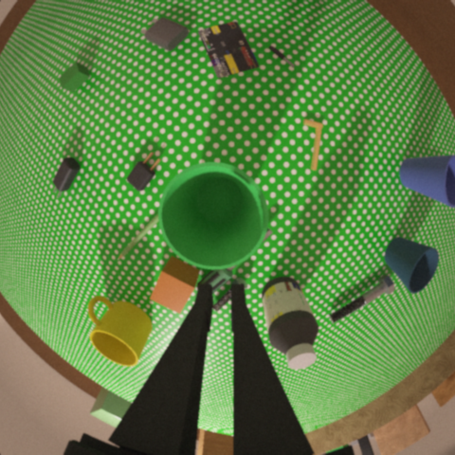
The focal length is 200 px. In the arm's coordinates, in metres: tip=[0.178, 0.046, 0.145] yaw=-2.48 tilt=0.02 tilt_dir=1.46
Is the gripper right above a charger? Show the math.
Charger: at (142, 173)
Spot straight below the gripper: (227, 240)
Offset right in the picture ≈ -0.097 m
Offset up in the picture ≈ 0.092 m
Picture right, in the arm's axes = (cos(yaw), sin(yaw)) = (cos(-2.48), sin(-2.48)) = (-0.789, -0.614)
Picture up, in the arm's axes = (-sin(yaw), cos(yaw)) = (0.614, -0.789)
Move = offset right × picture right + offset up × picture up = -0.097 × (-0.789, -0.614) + 0.092 × (0.614, -0.789) = (0.133, -0.013) m
New position = tip + move = (0.178, 0.046) + (0.133, -0.013) = (0.311, 0.033) m
Length of the move = √(0.133² + (-0.013)²) = 0.134 m
Lined up (within 0.02 m)? 0.134 ≥ 0.02, so no
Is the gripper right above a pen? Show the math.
Pen: at (139, 236)
Spot straight below the gripper: (227, 240)
Offset right in the picture ≈ -0.117 m
Offset up in the picture ≈ 0.010 m
Picture right, in the arm's axes = (cos(yaw), sin(yaw)) = (cos(-2.48), sin(-2.48)) = (-0.789, -0.614)
Picture up, in the arm's axes = (-sin(yaw), cos(yaw)) = (0.614, -0.789)
Move = offset right × picture right + offset up × picture up = -0.117 × (-0.789, -0.614) + 0.010 × (0.614, -0.789) = (0.098, 0.064) m
New position = tip + move = (0.178, 0.046) + (0.098, 0.064) = (0.276, 0.110) m
Length of the move = √(0.098² + 0.064²) = 0.117 m
Lined up (within 0.02 m)? 0.117 ≥ 0.02, so no
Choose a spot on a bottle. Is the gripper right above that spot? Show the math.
Bottle: at (290, 321)
Spot straight below the gripper: (227, 240)
Offset right in the picture ≈ 0.067 m
Offset up in the picture ≈ -0.060 m
Picture right, in the arm's axes = (cos(yaw), sin(yaw)) = (cos(-2.48), sin(-2.48)) = (-0.789, -0.614)
Picture up, in the arm's axes = (-sin(yaw), cos(yaw)) = (0.614, -0.789)
Move = offset right × picture right + offset up × picture up = 0.067 × (-0.789, -0.614) + (-0.060) × (0.614, -0.789) = (-0.090, 0.006) m
New position = tip + move = (0.178, 0.046) + (-0.090, 0.006) = (0.088, 0.052) m
Length of the move = √((-0.090)² + 0.006²) = 0.090 m
Lined up (within 0.02 m)? 0.090 ≥ 0.02, so no
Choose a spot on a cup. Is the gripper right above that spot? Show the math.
Cup: at (213, 215)
Spot straight below the gripper: (227, 240)
Offset right in the picture ≈ -0.015 m
Offset up in the picture ≈ 0.034 m
Picture right, in the arm's axes = (cos(yaw), sin(yaw)) = (cos(-2.48), sin(-2.48)) = (-0.789, -0.614)
Picture up, in the arm's axes = (-sin(yaw), cos(yaw)) = (0.614, -0.789)
Move = offset right × picture right + offset up × picture up = -0.015 × (-0.789, -0.614) + 0.034 × (0.614, -0.789) = (0.033, -0.018) m
New position = tip + move = (0.178, 0.046) + (0.033, -0.018) = (0.211, 0.028) m
Length of the move = √(0.033² + (-0.018)²) = 0.038 m
Lined up (within 0.02 m)? 0.038 ≥ 0.02, so no
